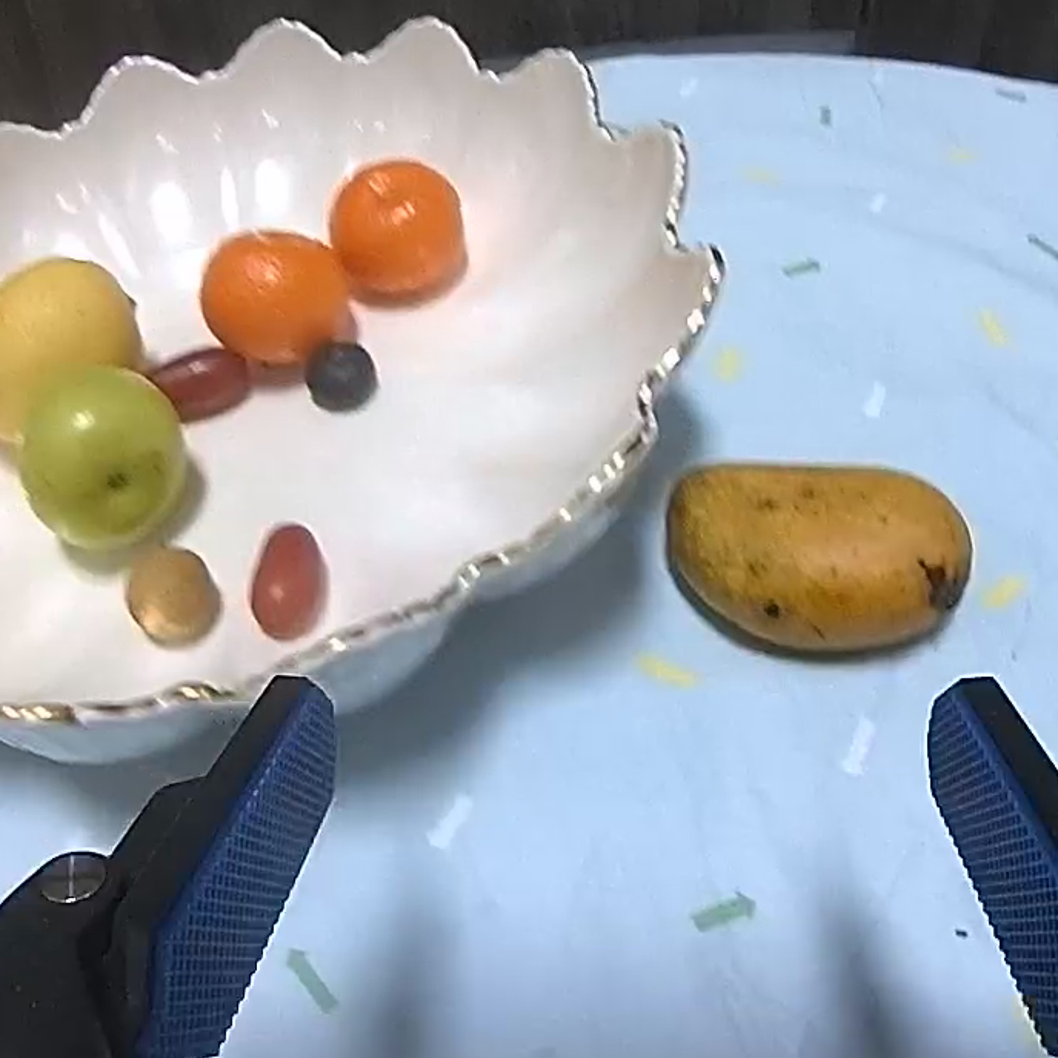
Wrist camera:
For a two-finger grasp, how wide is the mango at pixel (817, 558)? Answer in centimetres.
approx. 4.5 centimetres
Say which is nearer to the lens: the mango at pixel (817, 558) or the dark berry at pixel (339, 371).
the mango
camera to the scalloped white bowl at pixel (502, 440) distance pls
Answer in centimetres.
approx. 26.1 centimetres
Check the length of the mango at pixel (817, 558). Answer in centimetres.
approx. 7.2 centimetres
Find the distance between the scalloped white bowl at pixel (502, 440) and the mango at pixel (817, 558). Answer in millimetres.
approx. 97 millimetres
